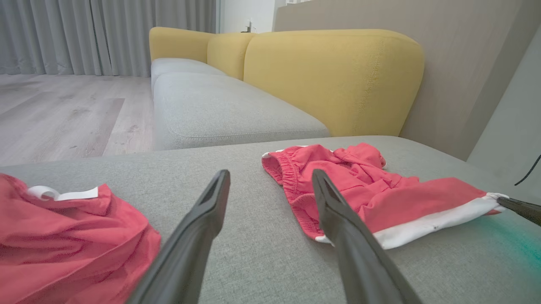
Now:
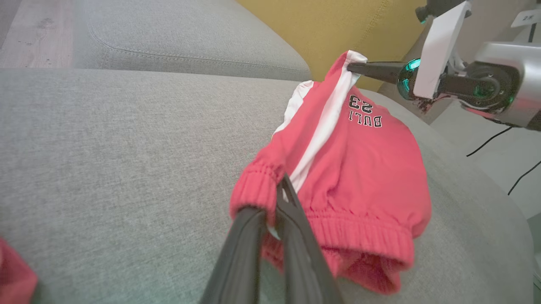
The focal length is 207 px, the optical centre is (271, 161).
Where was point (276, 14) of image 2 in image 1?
[294, 94]
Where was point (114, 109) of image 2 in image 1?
[188, 166]
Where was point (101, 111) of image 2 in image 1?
[182, 167]
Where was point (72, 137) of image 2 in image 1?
[169, 180]
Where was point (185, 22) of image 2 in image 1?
[227, 113]
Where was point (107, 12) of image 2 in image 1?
[179, 116]
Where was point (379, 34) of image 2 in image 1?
[380, 90]
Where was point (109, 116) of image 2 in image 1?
[186, 169]
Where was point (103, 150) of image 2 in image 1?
[185, 185]
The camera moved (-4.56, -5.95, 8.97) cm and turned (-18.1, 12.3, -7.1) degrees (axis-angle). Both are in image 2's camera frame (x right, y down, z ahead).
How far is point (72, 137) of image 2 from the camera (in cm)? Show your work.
In image 1: (169, 180)
Lens distortion: too large to triangulate
Depth ≈ 14.3 cm
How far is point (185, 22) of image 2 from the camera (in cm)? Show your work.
In image 1: (227, 113)
Lens distortion: small
Corrected for the turn = (227, 113) rotated by (18.1, -12.3, 7.1) degrees = (179, 19)
Disparity in x = 179 - 185 = -6 px, too small to triangulate
Depth ≈ 44.7 cm
